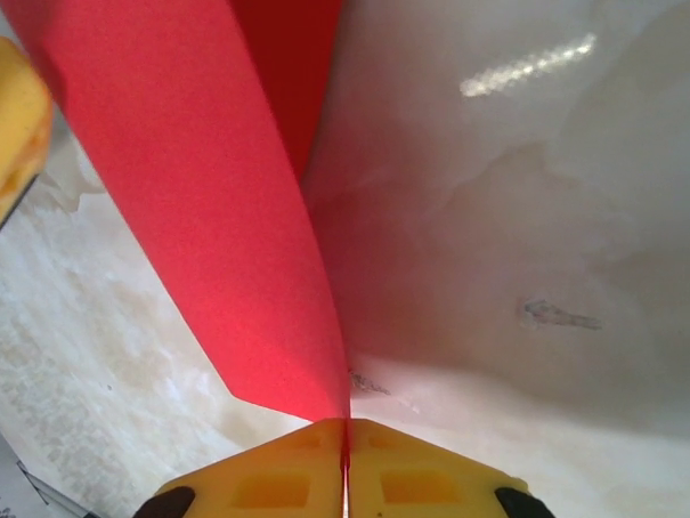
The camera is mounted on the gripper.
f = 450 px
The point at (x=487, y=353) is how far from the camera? Roughly 90 mm from the viewpoint.
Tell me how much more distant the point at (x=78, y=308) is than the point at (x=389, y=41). The point at (x=78, y=308) is farther by 131 mm.
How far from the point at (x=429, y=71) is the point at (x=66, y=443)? The distance is about 408 mm.
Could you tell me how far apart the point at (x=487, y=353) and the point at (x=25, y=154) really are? ~107 mm
